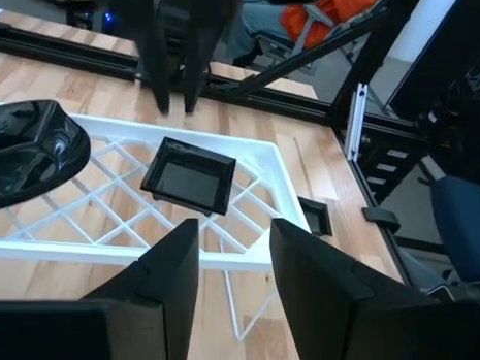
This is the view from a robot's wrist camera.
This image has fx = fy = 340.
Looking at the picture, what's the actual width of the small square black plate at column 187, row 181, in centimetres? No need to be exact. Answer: 6 centimeters
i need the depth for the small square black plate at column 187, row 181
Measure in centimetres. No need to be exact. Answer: 26 centimeters
